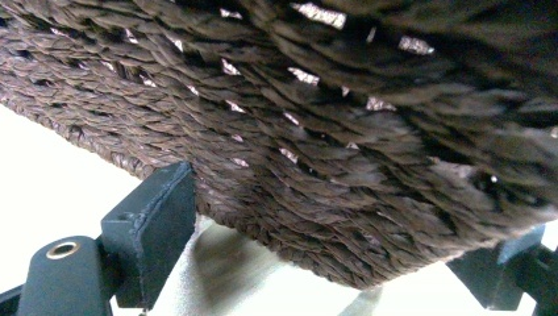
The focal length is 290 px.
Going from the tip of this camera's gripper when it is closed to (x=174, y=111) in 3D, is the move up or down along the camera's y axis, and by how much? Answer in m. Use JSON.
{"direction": "up", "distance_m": 0.020}

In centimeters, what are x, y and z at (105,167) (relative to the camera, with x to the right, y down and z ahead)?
(-7.5, 0.4, 12.3)

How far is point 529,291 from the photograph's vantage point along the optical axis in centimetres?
6.3

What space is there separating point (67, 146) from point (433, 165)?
147mm

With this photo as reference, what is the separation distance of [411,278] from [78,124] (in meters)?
0.136

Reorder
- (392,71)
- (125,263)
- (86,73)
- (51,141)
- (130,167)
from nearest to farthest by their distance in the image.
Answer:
(392,71)
(125,263)
(86,73)
(130,167)
(51,141)

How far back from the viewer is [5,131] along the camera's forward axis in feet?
0.431

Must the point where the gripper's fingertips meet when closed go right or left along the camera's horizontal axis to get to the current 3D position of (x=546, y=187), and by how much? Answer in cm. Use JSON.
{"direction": "right", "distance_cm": 2.0}

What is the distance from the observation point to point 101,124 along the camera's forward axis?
0.102 metres

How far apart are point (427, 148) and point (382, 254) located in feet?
0.124

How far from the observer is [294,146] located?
2.09 inches

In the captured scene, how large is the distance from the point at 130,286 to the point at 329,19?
0.066 meters

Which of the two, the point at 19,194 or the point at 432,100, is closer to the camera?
the point at 432,100

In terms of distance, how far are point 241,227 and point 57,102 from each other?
7.8cm

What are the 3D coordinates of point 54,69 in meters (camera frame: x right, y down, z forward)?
(-0.066, -0.026, 0.084)

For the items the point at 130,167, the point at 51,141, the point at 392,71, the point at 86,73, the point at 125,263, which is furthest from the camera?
the point at 51,141

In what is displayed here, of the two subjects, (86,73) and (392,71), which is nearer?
(392,71)

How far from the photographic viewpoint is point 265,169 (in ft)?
0.248

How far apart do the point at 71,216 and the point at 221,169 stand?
7.2 cm

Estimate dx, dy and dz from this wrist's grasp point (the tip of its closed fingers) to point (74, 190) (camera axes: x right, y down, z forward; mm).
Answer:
(-95, 6, 4)

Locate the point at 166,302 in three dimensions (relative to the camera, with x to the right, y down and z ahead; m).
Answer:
(-0.039, 0.050, 0.098)

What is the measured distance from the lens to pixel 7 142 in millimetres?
128

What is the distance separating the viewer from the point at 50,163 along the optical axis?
124 mm

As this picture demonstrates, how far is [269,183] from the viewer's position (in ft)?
0.256

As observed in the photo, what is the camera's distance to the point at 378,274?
0.242 ft

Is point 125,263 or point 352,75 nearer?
point 352,75

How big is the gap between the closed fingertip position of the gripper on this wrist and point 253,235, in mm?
29
